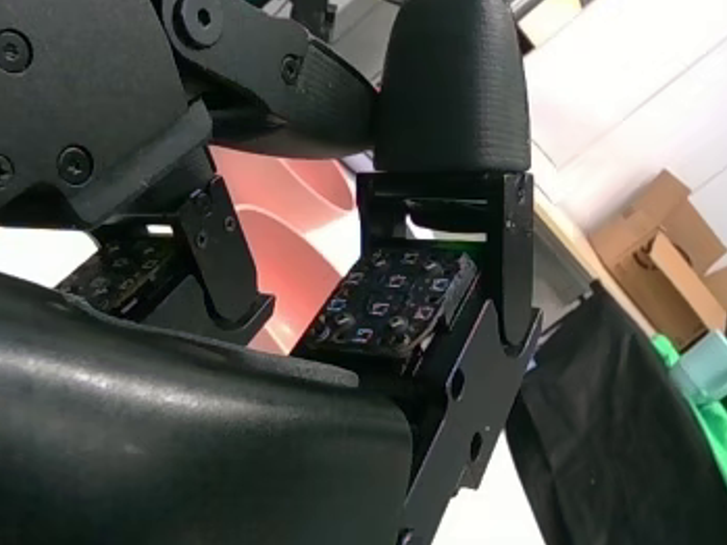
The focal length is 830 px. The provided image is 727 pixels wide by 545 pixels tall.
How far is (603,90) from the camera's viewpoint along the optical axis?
2272 millimetres

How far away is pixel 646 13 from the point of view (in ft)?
7.18

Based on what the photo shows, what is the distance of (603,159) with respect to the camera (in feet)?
7.70

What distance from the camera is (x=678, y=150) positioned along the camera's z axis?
2.35 metres

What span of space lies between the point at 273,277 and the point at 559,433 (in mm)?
803

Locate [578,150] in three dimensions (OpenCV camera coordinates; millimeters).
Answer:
(624, -355, 2336)

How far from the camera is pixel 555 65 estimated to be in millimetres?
2242

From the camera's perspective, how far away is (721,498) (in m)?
0.92

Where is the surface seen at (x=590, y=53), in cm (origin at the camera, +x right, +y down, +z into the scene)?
(63.6, -61.6, 223.0)

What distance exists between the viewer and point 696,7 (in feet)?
7.16

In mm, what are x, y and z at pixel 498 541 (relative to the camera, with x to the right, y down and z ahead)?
(87, 172, 529)

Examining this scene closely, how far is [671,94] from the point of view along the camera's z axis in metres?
2.28

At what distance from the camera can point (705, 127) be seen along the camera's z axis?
231.9 centimetres
